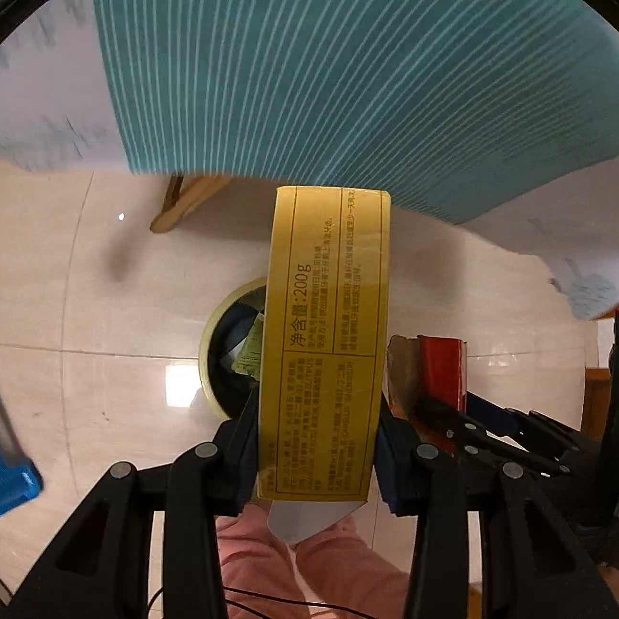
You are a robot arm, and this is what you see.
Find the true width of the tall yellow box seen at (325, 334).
about 0.041 m

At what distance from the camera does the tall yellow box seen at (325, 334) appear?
about 0.095 m

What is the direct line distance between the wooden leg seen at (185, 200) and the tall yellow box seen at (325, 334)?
about 0.457 m

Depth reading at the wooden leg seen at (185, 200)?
about 0.435 m

